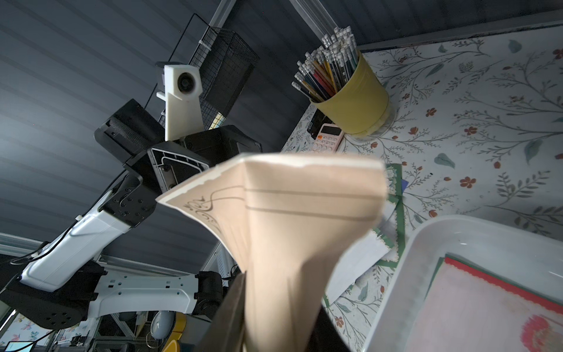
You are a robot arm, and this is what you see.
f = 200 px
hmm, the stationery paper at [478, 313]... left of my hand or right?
Right
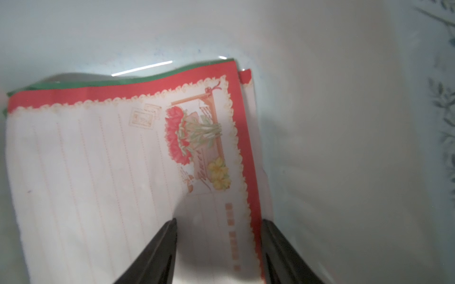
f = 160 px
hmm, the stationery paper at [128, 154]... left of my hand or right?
Left
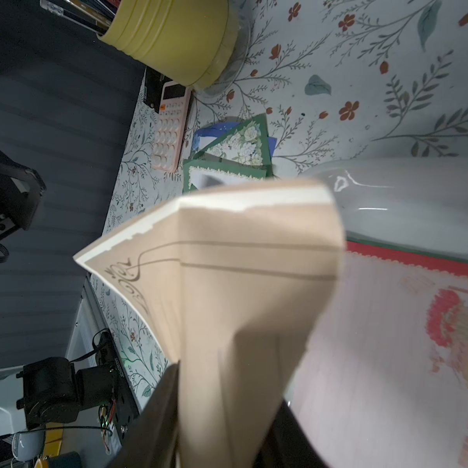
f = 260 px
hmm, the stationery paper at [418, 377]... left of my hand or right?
Right
